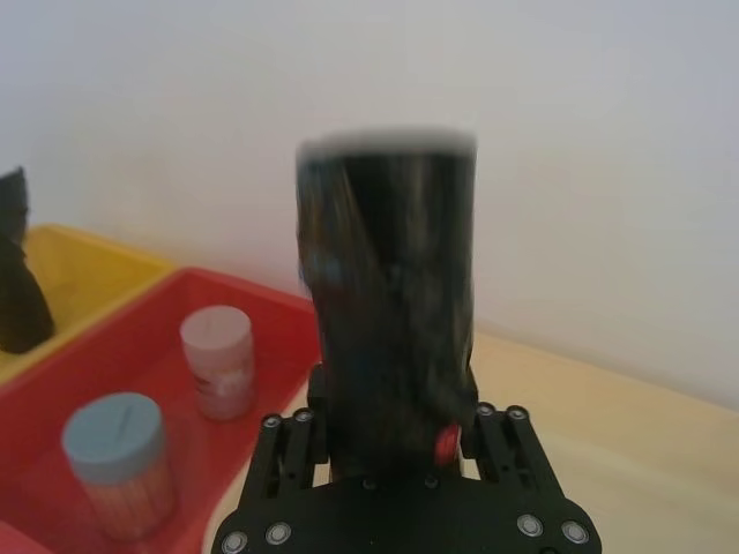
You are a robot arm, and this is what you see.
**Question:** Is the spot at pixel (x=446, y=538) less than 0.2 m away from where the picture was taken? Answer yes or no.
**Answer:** yes

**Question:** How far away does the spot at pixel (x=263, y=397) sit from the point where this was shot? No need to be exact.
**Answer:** 0.39 m

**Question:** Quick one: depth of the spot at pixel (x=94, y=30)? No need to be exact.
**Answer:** 0.39 m

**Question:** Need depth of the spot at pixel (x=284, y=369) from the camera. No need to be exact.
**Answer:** 0.42 m

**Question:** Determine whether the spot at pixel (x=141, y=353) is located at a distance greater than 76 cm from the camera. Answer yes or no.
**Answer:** no

